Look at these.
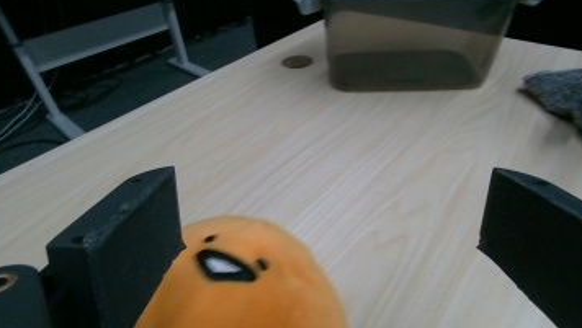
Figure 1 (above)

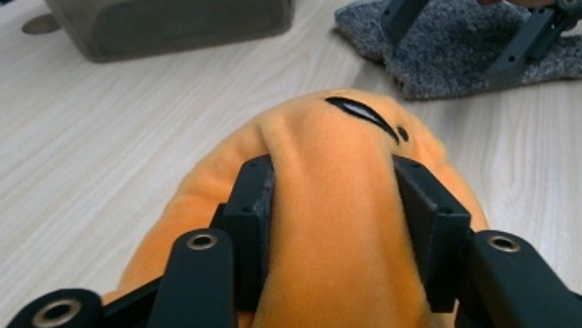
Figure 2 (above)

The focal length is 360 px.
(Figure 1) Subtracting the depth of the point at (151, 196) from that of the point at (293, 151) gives 28.7 cm.
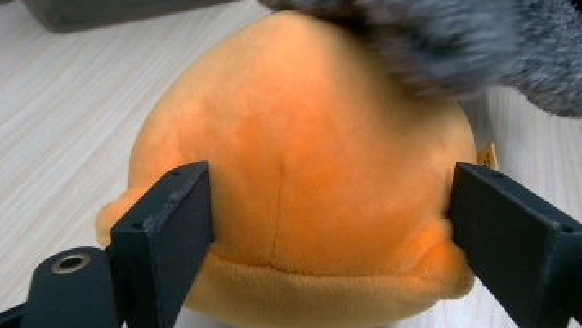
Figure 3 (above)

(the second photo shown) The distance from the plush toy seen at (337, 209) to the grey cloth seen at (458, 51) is 24.3 cm.
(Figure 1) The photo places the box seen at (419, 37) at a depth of 39.9 cm.
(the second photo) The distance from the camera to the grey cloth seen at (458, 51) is 27.2 cm.
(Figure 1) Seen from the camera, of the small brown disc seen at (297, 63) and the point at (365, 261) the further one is the small brown disc seen at (297, 63).
